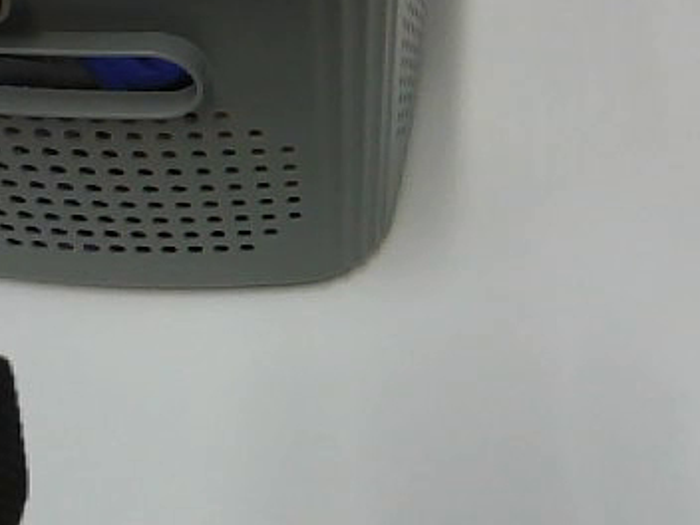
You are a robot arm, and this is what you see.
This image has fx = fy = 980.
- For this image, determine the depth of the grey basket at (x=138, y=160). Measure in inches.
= 13.7
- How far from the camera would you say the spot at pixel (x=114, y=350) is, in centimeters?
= 41.7
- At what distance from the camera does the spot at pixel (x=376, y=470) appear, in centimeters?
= 38.4
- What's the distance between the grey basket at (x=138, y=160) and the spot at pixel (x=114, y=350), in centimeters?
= 10.2
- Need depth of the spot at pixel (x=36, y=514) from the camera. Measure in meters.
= 0.380
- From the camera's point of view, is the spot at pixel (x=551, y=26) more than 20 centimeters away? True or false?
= true
